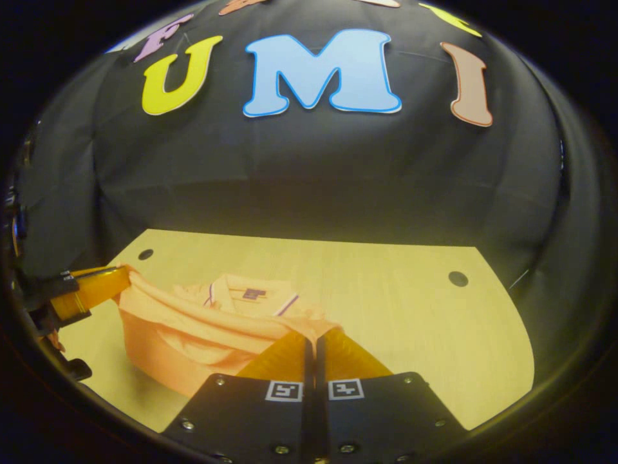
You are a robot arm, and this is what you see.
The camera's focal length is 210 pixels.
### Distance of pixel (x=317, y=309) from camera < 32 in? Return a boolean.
True

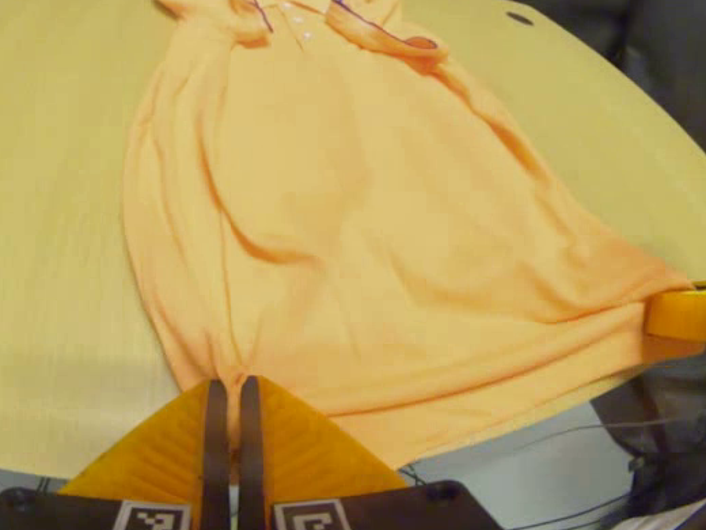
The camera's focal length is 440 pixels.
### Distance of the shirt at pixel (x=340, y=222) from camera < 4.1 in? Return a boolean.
False

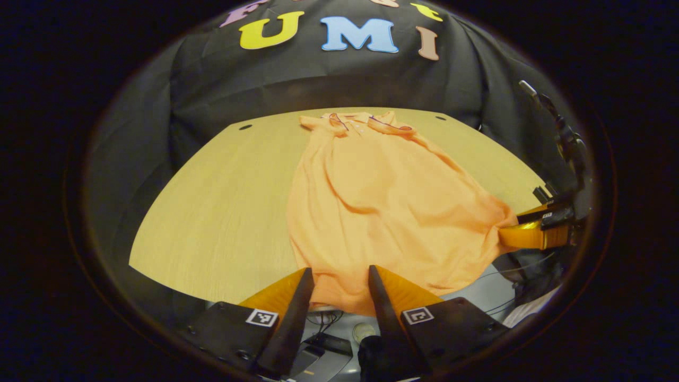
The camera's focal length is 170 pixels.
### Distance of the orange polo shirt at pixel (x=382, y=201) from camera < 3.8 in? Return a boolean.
False

